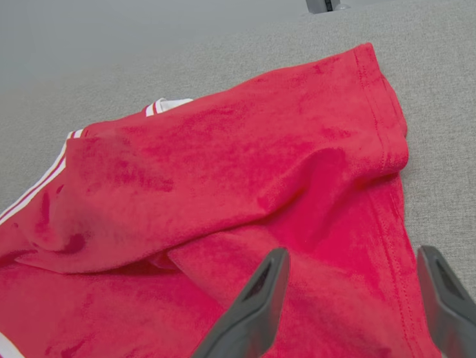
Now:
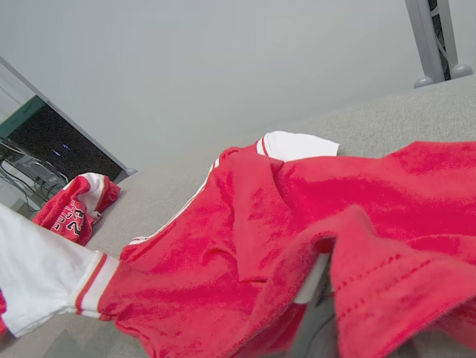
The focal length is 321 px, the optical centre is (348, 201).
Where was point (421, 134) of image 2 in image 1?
[286, 57]
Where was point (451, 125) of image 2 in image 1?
[312, 50]
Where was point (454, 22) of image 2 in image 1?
out of view
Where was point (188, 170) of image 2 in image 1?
[43, 92]
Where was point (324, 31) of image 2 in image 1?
out of view
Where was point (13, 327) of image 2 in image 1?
out of view
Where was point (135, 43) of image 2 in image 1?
out of view
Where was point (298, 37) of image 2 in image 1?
out of view
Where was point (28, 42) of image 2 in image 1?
out of view
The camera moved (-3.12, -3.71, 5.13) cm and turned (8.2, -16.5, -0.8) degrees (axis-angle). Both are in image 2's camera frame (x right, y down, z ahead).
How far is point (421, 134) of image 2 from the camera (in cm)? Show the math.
Same point in image 1: (286, 57)
Lens distortion: small
Without the rotation = (286, 57) rotated by (-8.2, 16.5, 0.8) degrees = (382, 111)
Parallax in x = 382 - 421 = -39 px
Pixels from centre = 382 - 348 = 34 px
Depth = (focal length * move right - pixels from centre * move ahead) / parallax = (321 * (-3.12) - 34 * 5.13) / (-39) = (-1001.52 - 174.42) / (-39) = -1175.94 / (-39) = 30.2 cm
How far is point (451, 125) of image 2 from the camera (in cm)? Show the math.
Same point in image 1: (312, 50)
Lens distortion: small
Without the rotation = (312, 50) rotated by (-8.2, 16.5, 0.8) degrees = (406, 102)
Parallax in x = 406 - 451 = -45 px
Pixels from centre = 406 - 348 = 58 px
Depth = (focal length * move right - pixels from centre * move ahead) / parallax = (321 * (-3.12) - 58 * 5.13) / (-45) = (-1001.52 - 297.54) / (-45) = -1299.06 / (-45) = 28.9 cm
